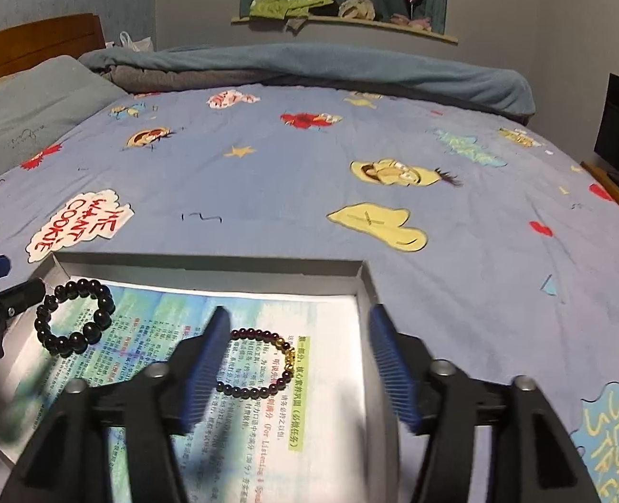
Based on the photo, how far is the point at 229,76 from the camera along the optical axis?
0.848m

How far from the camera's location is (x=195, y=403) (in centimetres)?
6.7

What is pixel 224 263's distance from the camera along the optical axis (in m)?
0.204

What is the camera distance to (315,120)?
22.56 inches

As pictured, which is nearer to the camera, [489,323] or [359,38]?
[489,323]

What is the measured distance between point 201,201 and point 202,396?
0.940 feet

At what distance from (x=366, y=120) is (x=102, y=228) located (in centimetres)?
55.1

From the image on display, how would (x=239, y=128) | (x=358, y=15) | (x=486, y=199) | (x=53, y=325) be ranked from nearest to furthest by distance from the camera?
1. (x=53, y=325)
2. (x=486, y=199)
3. (x=239, y=128)
4. (x=358, y=15)

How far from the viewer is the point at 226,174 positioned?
1.239ft

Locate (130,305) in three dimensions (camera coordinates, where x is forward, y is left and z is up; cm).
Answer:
(20.5, 14.5, -4.5)

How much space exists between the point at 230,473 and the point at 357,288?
0.146m

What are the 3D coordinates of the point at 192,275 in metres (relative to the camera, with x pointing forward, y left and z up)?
(0.211, 0.089, -0.018)

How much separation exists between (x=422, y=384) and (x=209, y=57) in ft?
3.701

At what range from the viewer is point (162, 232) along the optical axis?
27.8 centimetres

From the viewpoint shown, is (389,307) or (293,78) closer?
(389,307)

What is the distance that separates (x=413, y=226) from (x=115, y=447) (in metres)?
0.313

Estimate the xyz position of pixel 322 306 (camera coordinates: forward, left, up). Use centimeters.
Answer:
(20.8, -0.9, -3.9)

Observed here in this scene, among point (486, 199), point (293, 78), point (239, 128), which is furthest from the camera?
point (293, 78)

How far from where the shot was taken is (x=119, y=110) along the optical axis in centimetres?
65.2

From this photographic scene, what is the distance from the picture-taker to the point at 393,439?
10.8cm

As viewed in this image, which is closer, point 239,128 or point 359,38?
point 239,128

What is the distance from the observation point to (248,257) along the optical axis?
0.659ft

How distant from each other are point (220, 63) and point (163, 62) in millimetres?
245
